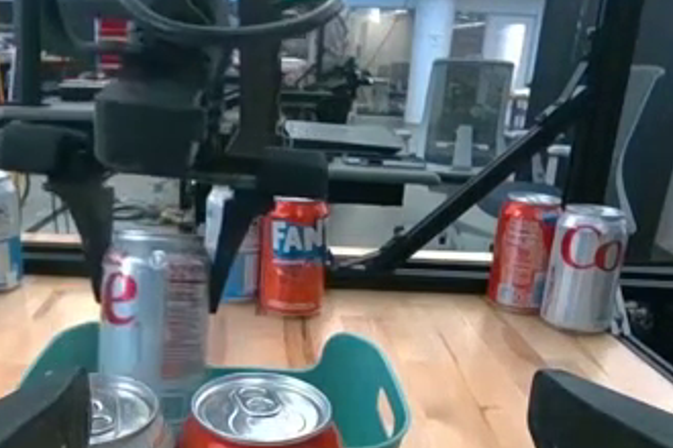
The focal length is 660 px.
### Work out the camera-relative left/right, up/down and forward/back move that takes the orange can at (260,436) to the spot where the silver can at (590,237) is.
right 32.2 cm, up 9.7 cm and forward 40.7 cm

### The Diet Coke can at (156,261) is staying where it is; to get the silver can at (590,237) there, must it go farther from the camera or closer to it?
closer

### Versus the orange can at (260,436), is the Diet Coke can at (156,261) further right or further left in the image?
left

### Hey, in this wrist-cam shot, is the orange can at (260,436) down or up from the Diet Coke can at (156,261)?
down

